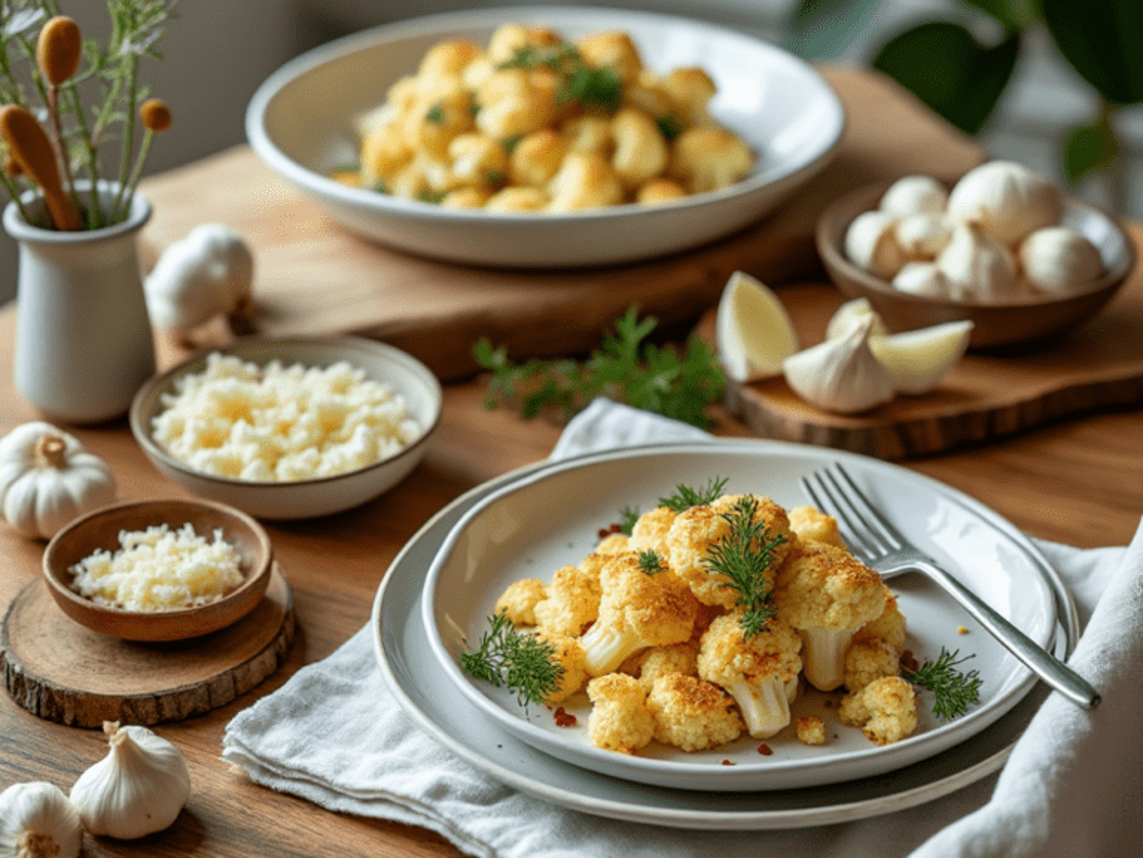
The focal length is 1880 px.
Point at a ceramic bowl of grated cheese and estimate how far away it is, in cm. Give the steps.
Position in the image: (289, 423)
Edges: (131, 429), (438, 414)
Apparent size = √((438 − 131)² + (429 − 414)²) = 307 px
Actual size ≈ 14.2 cm
Depth = focal length × actual size ÷ apparent size = 1880 × 14.2 ÷ 307 = 87.0 cm
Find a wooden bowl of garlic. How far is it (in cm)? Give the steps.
Position in the image: (977, 253)
Edges: (816, 239), (1131, 265)
Apparent size = √((1131 − 816)² + (265 − 239)²) = 316 px
Actual size ≈ 16.3 cm
Depth = focal length × actual size ÷ apparent size = 1880 × 16.3 ÷ 316 = 97.0 cm
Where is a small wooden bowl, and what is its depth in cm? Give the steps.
Position in the image: (983, 315)
Edges: (828, 270), (1113, 291)
Apparent size = √((1113 − 828)² + (291 − 270)²) = 286 px
Actual size ≈ 14.6 cm
Depth = focal length × actual size ÷ apparent size = 1880 × 14.6 ÷ 286 = 96.0 cm
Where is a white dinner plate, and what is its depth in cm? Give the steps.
Position in the image: (645, 799)
Edges: (383, 674), (996, 769)
Apparent size = √((996 − 383)² + (769 − 674)²) = 620 px
Actual size ≈ 22.8 cm
Depth = focal length × actual size ÷ apparent size = 1880 × 22.8 ÷ 620 = 69.1 cm
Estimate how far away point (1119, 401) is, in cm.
96.8
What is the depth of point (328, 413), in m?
0.871
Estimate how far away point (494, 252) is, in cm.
102.8
